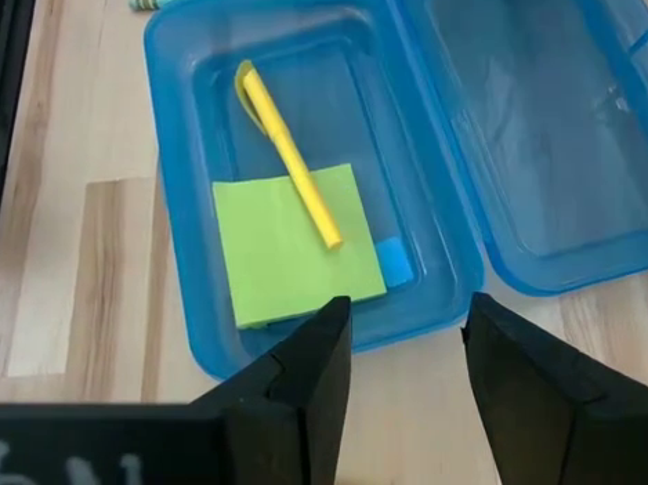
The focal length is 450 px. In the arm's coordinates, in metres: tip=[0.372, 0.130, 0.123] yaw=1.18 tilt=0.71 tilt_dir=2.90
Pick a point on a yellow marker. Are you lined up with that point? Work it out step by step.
Yellow marker: pixel (256, 100)
Spot straight below the gripper: (417, 359)
Gap right in the image ≈ -0.087 m
Gap up in the image ≈ 0.143 m
Image right, in the arm's axes = (cos(yaw), sin(yaw)) = (cos(1.18), sin(1.18)) = (0.381, 0.925)
Image up, in the arm's axes = (-sin(yaw), cos(yaw)) = (-0.925, 0.381)
Move = gap right × image right + gap up × image up = -0.087 × (0.381, 0.925) + 0.143 × (-0.925, 0.381) = (-0.165, -0.026) m
New position = tip + move = (0.372, 0.130) + (-0.165, -0.026) = (0.207, 0.104) m
Distance to move = √((-0.165)² + (-0.026)²) = 0.167 m
Lined up (within 0.02 m)? 0.167 ≥ 0.02, so no
